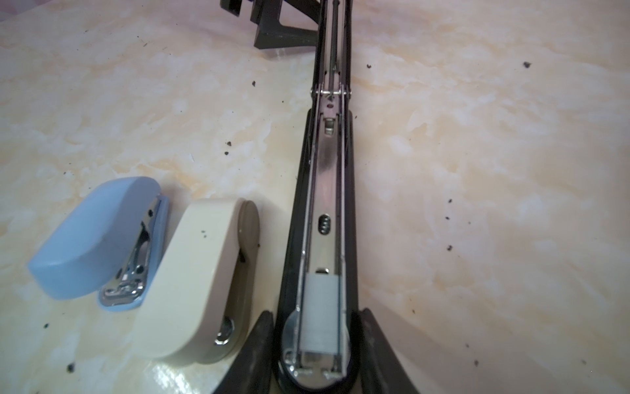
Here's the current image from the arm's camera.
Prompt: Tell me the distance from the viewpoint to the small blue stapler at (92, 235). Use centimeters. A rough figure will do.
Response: 9 cm

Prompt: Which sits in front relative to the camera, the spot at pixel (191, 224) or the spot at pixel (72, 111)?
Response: the spot at pixel (191, 224)

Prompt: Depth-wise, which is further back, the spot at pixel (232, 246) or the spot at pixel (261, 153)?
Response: the spot at pixel (261, 153)

